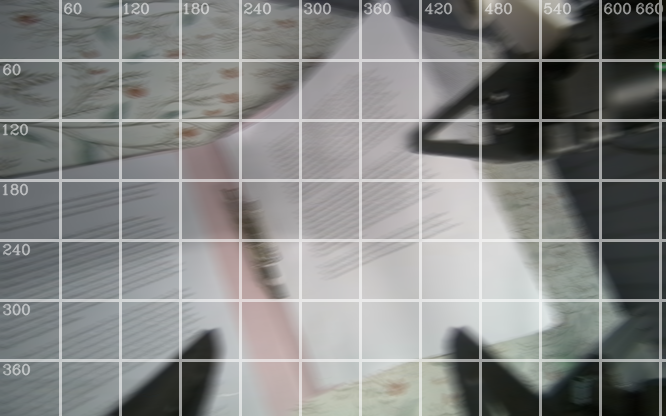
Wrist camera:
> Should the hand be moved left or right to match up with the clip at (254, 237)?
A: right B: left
B
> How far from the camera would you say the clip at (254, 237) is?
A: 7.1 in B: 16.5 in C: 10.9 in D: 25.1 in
C
